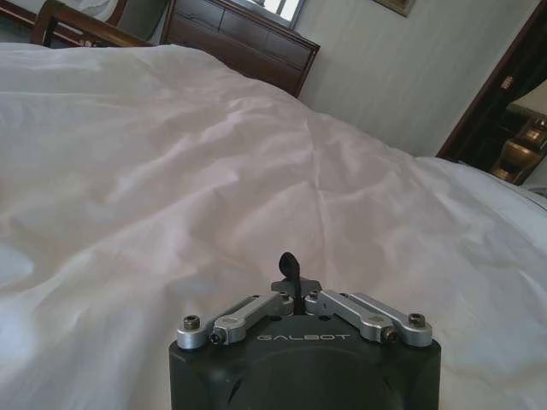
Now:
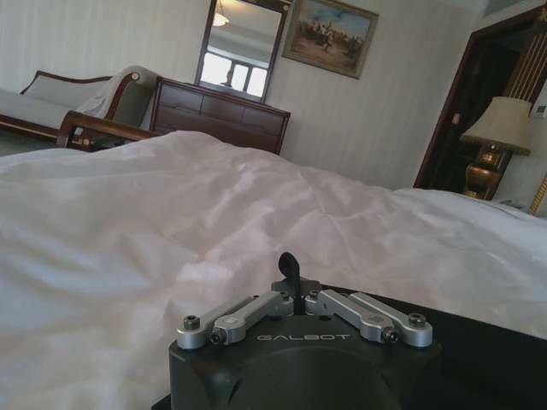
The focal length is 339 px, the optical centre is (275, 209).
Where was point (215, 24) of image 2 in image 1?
out of view
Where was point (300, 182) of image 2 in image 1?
[300, 135]
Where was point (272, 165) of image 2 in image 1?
[274, 106]
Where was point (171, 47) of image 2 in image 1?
out of view
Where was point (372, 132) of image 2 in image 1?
[407, 84]
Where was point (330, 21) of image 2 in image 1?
out of view
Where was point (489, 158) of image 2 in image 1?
[534, 136]
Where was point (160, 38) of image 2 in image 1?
out of view
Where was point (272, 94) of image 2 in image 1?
[304, 20]
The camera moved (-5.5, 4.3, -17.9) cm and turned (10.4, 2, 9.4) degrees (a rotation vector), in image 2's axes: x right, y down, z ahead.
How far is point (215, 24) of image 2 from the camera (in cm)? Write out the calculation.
Same point in image 1: out of view, so can't triangulate
Depth ≈ 311.1 cm
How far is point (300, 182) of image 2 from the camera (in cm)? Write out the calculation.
Same point in image 1: (300, 135)
Lens distortion: small
With the camera's turn undone = (300, 135) rotated by (-10.4, -2, -9.4) degrees = (281, 195)
Disparity in x = 281 − 300 = -19 px
Pixels from centre = 281 − 275 = 6 px
Depth = (focal length × move right − pixels from centre × move ahead) ÷ disparity = (339 × (-5.5) − 6 × (-17.9)) ÷ (-19) = (-1864.5 − (-107.4)) ÷ (-19) = -1757.1 ÷ (-19) = 92.5 cm
